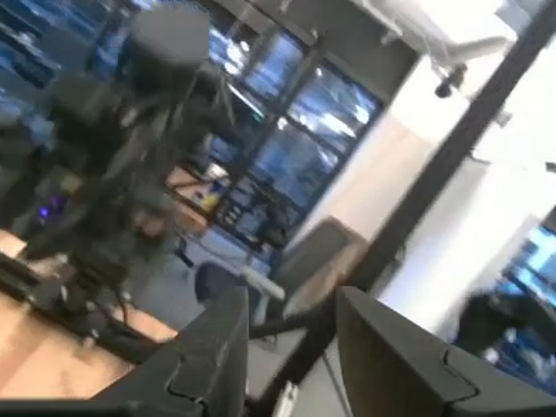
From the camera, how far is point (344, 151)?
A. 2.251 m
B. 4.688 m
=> B
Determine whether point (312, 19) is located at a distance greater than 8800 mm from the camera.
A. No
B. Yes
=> A
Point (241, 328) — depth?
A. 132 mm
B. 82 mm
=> B
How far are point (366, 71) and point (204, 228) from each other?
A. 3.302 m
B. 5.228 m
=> A
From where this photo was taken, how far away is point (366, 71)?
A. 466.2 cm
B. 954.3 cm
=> A
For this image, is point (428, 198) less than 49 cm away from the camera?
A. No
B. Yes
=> A
